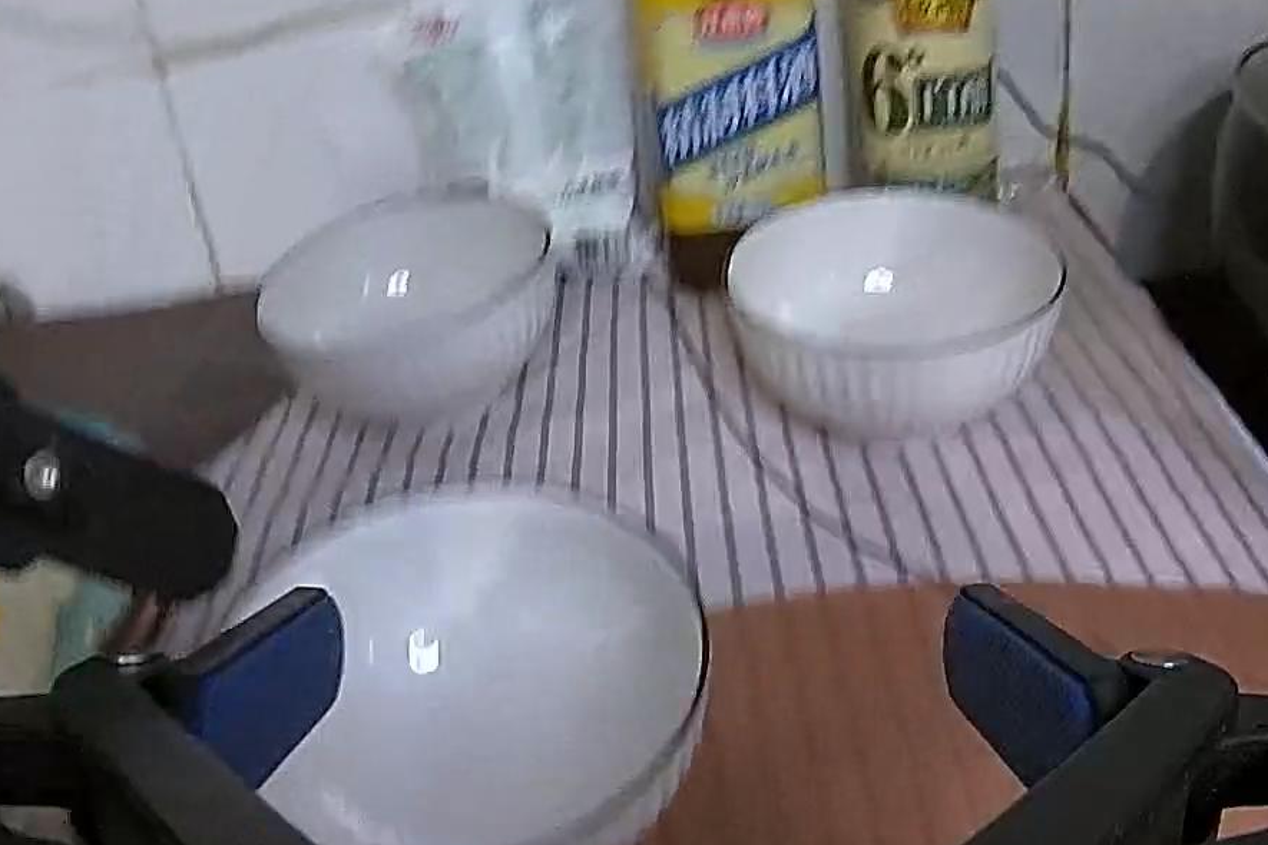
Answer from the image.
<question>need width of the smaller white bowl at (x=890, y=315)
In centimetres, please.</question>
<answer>Best guess: 10.7 centimetres.</answer>
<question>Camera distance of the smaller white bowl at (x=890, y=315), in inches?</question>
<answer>Close to 15.8 inches.</answer>
